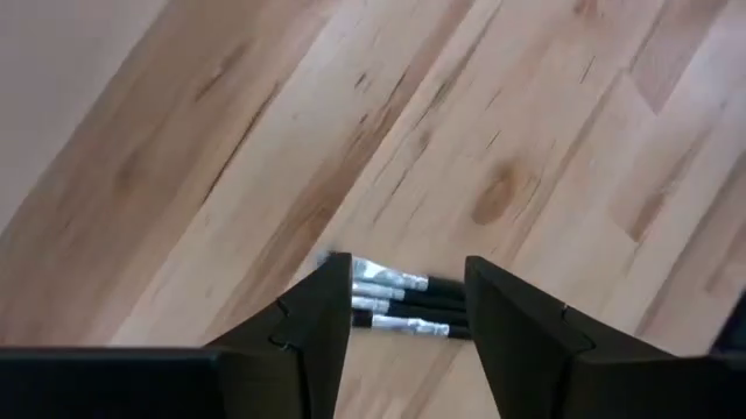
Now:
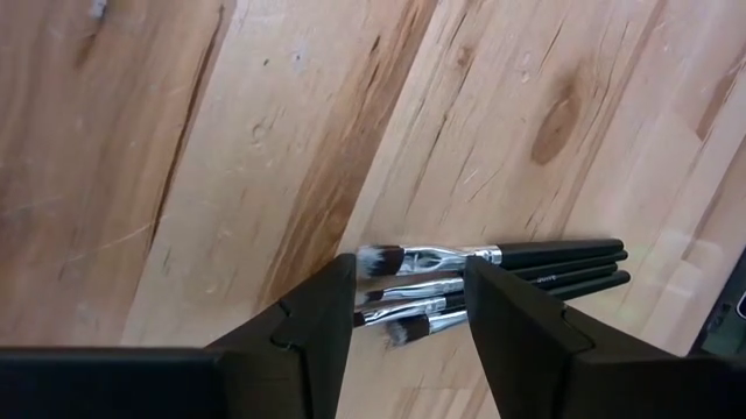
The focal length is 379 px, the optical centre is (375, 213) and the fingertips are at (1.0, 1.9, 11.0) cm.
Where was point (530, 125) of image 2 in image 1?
[472, 193]
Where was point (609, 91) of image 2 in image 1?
[541, 183]
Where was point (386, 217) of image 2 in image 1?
[354, 230]
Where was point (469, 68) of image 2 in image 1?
[426, 145]
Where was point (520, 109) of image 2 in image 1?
[464, 181]
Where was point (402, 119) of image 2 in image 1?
[374, 168]
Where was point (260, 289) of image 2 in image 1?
[258, 253]
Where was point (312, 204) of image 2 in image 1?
[304, 207]
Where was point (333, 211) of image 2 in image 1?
[317, 216]
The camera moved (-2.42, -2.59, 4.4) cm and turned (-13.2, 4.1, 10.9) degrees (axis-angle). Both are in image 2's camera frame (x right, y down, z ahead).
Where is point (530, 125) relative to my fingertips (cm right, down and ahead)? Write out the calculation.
In image 1: (472, 193)
Lens distortion: small
Corrected for the turn = (472, 193) rotated by (13.2, -4.1, -10.9) degrees = (433, 88)
Disparity in x = 433 - 530 = -97 px
Pixels from centre = 433 - 375 = 58 px
Depth = (focal length * move right - pixels from centre * move ahead) / disparity = (379 * (-2.42) - 58 * 4.4) / (-97) = (-917.18 - 255.2) / (-97) = -1172.38 / (-97) = 12.1 cm
Right of the camera = (x - centre x) * depth / focal length = (530 - 375) * 12.1 / 379 = 4.9 cm
Down from the camera = (y - centre y) * depth / focal length = (125 - 213) * 12.1 / 379 = -2.8 cm
Offset = (right, down, depth) - fingertips = (4.9, -2.8, 12.1) - (1.0, 1.9, 11.0) = (3.9, -4.7, 1.1) cm
If I closed now, would that point be between the fingertips? no
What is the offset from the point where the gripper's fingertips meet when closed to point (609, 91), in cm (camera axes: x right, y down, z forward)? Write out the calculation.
In image 1: (541, 183)
Lens distortion: small
Corrected for the turn = (541, 183) rotated by (13.2, -4.1, -10.9) degrees = (501, 65)
Disparity in x = 501 - 609 = -108 px
Pixels from centre = 501 - 375 = 126 px
Depth = (focal length * move right - pixels from centre * move ahead) / disparity = (379 * (-2.42) - 126 * 4.4) / (-108) = (-917.18 - 554.4) / (-108) = -1471.58 / (-108) = 13.6 cm
Right of the camera = (x - centre x) * depth / focal length = (609 - 375) * 13.6 / 379 = 8.4 cm
Down from the camera = (y - centre y) * depth / focal length = (91 - 213) * 13.6 / 379 = -4.4 cm
Offset = (right, down, depth) - fingertips = (8.4, -4.4, 13.6) - (1.0, 1.9, 11.0) = (7.4, -6.3, 2.6) cm
If I closed now, would that point be between the fingertips? no
